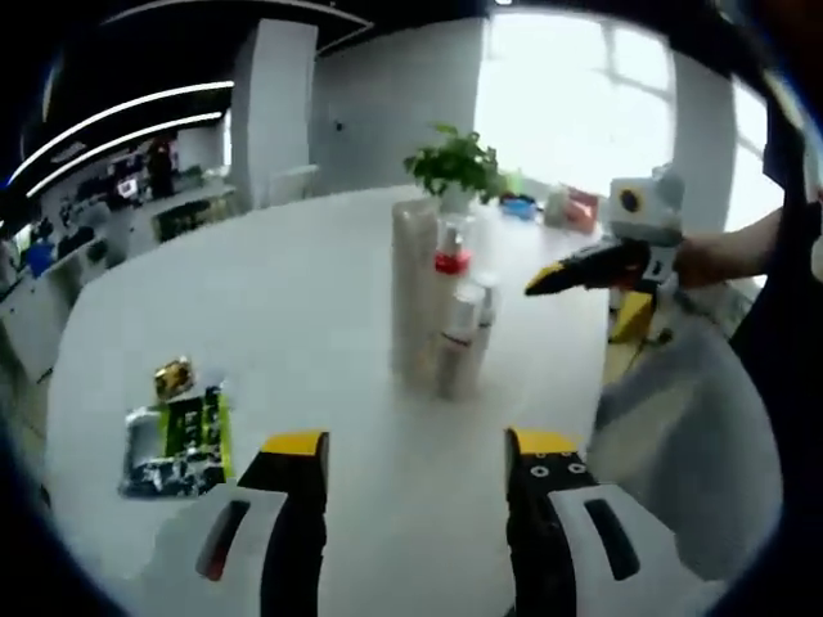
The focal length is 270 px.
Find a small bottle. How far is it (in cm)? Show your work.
Position in the image: (453, 372)
Endpoints: (440, 339), (473, 343)
Size in the image = √((473 - 440)² + (343 - 339)²) = 33 px
Actual size ≈ 2.9 cm
Distance from the camera = focal length × actual size / size in the image = 270 × 2.9 / 33 = 23.7 cm
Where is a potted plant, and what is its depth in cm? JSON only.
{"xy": [458, 172], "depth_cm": 86.5}
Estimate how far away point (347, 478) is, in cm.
19.0
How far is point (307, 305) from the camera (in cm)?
40.0
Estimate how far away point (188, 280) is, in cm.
43.4
